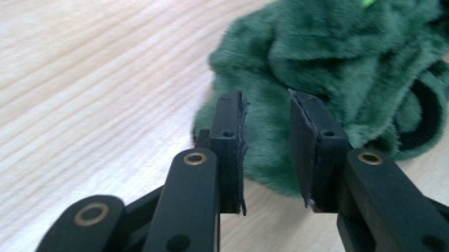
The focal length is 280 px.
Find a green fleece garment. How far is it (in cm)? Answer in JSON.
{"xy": [322, 45], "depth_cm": 13.3}
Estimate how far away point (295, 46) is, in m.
0.133
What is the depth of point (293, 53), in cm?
13.3
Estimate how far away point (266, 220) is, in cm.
15.5
